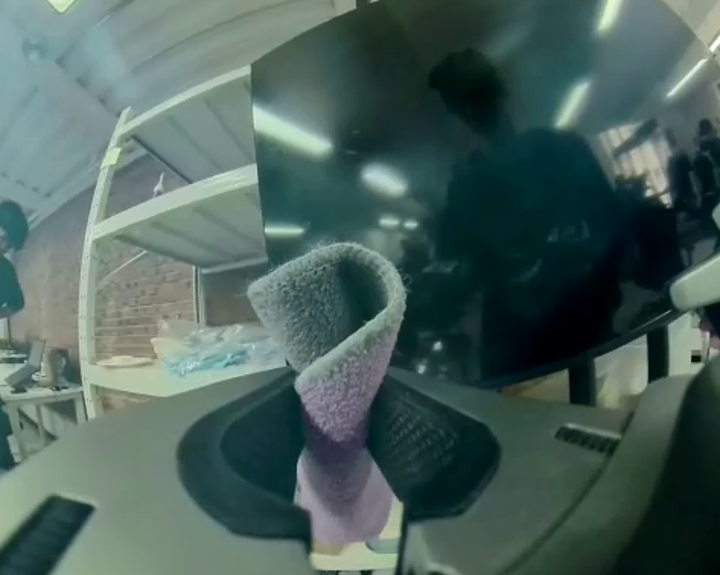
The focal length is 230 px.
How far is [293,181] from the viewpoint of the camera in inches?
12.79

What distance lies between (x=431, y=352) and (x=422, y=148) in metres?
0.269

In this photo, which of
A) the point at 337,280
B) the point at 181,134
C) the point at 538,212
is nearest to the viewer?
the point at 337,280

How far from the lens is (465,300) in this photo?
0.274 metres

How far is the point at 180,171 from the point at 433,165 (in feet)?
3.843

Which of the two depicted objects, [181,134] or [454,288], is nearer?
[454,288]

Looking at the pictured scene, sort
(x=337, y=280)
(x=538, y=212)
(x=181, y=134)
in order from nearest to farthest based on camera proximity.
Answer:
(x=337, y=280), (x=538, y=212), (x=181, y=134)

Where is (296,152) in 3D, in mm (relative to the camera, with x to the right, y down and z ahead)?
(-101, -218, 322)

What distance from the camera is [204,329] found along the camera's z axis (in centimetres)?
45.1

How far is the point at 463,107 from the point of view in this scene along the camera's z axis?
0.253m

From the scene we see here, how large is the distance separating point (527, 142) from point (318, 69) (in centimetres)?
37.4

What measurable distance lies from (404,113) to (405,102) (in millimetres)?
20

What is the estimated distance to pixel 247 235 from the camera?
761 millimetres

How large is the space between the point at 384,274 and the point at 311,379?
45mm

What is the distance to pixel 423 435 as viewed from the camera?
0.070 metres

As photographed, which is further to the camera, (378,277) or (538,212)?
(538,212)

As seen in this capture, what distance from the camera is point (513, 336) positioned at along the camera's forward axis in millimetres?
259

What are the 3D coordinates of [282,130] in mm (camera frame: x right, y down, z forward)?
(-132, -274, 327)

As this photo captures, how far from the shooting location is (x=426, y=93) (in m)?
0.264

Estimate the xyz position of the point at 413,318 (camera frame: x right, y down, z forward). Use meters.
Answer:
(0.067, 0.040, 0.289)

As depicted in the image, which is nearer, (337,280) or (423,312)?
(337,280)

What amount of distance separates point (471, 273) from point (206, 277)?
3.972ft

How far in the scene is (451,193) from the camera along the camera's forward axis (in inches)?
10.65
